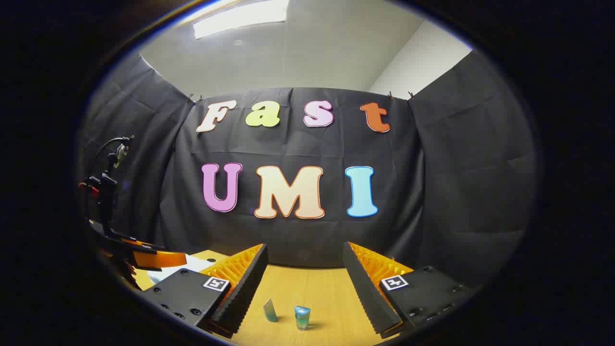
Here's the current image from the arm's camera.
[request] From the camera, how far is the surface at (252, 237)? I need it in cm. Tell me briefly.
[reply] The camera is 75.9cm from the surface at (252, 237).
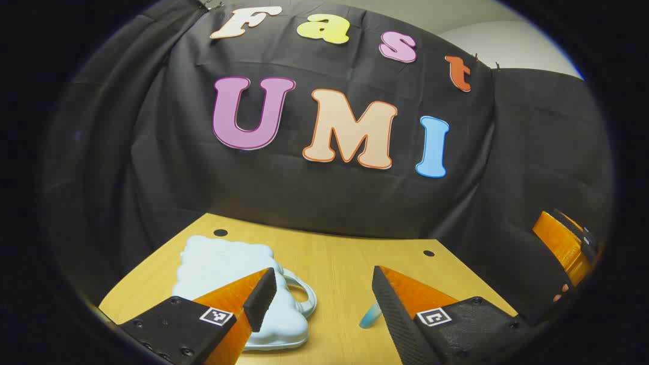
[request] From the camera, how far is the surface at (468, 103)? I need it in cm. Tell me briefly.
[reply] The camera is 63.6cm from the surface at (468, 103).
